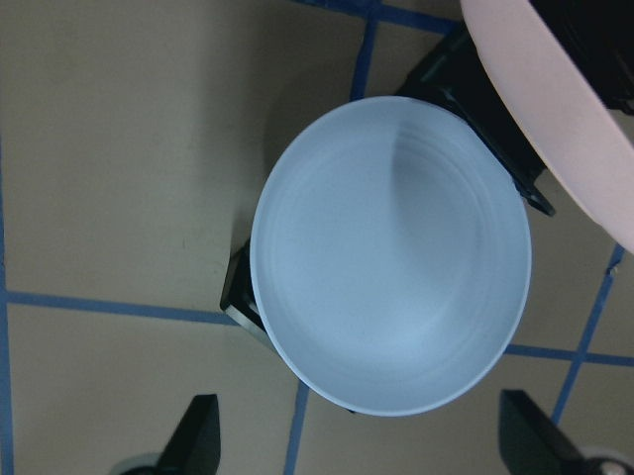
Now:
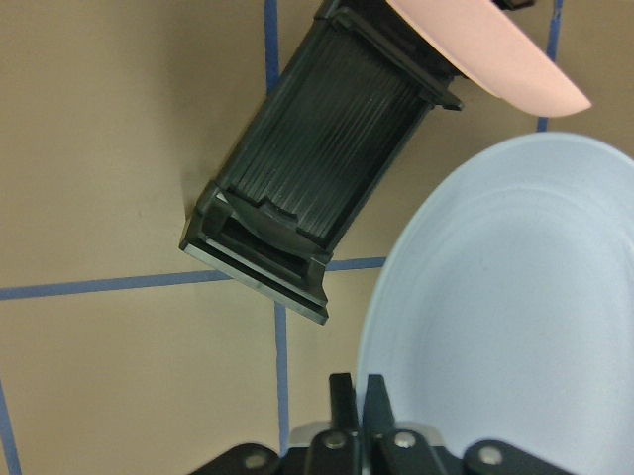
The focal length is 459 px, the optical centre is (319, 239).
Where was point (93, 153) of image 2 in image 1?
[149, 176]
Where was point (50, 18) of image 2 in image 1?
[133, 30]
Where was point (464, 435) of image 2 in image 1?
out of view
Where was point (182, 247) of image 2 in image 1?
[223, 307]
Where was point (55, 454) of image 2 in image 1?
[49, 464]
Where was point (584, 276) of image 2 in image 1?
out of view
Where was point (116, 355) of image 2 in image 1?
[129, 381]
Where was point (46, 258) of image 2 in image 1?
[79, 272]
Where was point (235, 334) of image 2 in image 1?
[254, 383]
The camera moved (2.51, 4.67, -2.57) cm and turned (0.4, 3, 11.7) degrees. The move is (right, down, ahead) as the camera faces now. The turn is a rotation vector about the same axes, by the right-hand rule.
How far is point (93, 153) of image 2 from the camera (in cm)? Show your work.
Same point in image 1: (149, 176)
Lens distortion: small
With the camera's turn undone = (149, 176) rotated by (-0.4, -3, -11.7) degrees = (112, 217)
Shift in y = 217 - 153 = 64 px
Pixels from centre = 217 - 239 = -22 px
Depth = (focal length * move down - pixels from centre * move ahead) / shift = (459 * 4.67 - (-22) * (-2.57)) / 64 = (2143.53 - 56.54) / 64 = 2086.99 / 64 = 32.6 cm
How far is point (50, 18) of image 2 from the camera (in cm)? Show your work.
Same point in image 1: (133, 30)
Lens distortion: small
With the camera's turn undone = (133, 30) rotated by (-0.4, -3, -11.7) degrees = (66, 74)
Shift in y = 74 - 18 = 56 px
Pixels from centre = 74 - 239 = -165 px
Depth = (focal length * move down - pixels from centre * move ahead) / shift = (459 * 4.67 - (-165) * (-2.57)) / 56 = (2143.53 - 424.05) / 56 = 1719.48 / 56 = 30.7 cm
